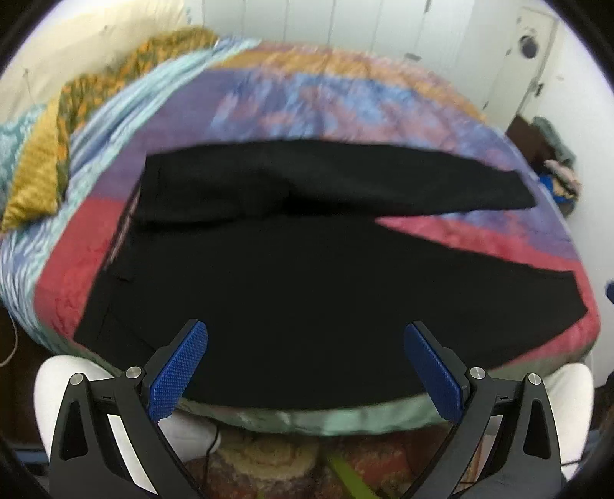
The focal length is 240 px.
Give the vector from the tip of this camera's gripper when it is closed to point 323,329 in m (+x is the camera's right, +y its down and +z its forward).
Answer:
(0.018, 0.035, 0.078)

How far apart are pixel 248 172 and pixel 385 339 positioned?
247 mm

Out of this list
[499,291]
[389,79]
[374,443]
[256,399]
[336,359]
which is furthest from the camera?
[389,79]

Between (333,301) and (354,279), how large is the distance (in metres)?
0.035

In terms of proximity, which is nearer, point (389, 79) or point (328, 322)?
point (328, 322)

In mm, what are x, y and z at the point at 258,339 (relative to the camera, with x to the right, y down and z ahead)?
(-40, 76, 198)

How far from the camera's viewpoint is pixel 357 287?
23.6 centimetres

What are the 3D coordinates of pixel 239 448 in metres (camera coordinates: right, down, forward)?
(-0.171, 0.519, 0.457)

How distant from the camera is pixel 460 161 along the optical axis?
41.5cm

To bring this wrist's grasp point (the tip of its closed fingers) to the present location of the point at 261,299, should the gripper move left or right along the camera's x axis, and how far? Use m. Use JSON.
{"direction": "left", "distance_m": 0.040}

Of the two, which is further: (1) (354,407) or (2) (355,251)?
(2) (355,251)

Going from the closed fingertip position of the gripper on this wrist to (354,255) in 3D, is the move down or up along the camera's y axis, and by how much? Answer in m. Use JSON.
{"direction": "up", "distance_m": 0.033}

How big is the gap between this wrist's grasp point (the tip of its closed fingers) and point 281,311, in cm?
8.9

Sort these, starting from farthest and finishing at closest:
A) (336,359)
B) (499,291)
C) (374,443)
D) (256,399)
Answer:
1. (374,443)
2. (499,291)
3. (336,359)
4. (256,399)

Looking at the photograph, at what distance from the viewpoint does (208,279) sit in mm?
225

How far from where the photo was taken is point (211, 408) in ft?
0.580

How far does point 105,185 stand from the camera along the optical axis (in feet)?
1.011

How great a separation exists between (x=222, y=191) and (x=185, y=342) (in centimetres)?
23.1

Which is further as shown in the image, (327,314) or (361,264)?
(361,264)

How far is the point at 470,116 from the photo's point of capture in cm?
64.0

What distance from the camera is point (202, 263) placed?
23.5 centimetres

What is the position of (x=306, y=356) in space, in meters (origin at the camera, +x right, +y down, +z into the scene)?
(0.002, 0.089, 0.194)

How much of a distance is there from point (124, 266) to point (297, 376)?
22.7 cm

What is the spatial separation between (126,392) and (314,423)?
0.180m

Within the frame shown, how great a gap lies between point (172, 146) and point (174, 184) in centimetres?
14.3

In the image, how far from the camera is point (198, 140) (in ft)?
1.238

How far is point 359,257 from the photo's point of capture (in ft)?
0.838
